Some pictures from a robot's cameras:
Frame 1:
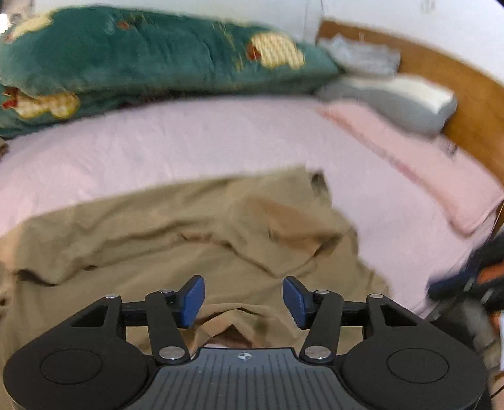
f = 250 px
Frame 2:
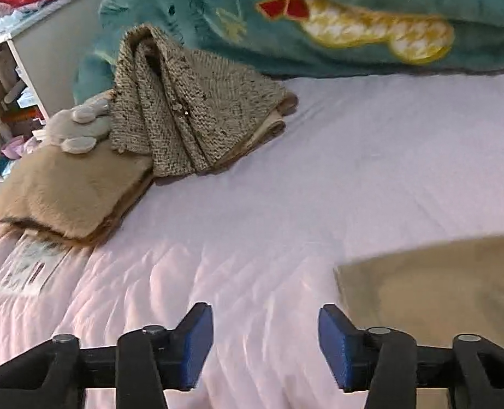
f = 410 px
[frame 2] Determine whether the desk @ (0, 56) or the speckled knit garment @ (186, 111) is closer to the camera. the speckled knit garment
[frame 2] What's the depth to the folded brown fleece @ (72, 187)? 38.9 centimeters
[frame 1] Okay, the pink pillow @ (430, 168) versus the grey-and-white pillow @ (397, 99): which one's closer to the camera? the pink pillow
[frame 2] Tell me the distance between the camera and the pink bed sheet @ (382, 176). 41.6 centimeters
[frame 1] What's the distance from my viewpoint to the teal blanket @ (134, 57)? 56.0 centimeters
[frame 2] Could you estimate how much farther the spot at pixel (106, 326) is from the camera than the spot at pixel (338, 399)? 8.0 centimeters
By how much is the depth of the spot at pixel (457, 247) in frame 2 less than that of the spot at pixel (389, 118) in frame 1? 43.3 centimeters
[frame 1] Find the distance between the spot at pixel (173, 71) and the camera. 64.9 centimeters
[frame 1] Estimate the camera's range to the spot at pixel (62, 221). 25.8 centimeters
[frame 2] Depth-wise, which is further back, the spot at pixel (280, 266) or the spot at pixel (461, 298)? the spot at pixel (280, 266)
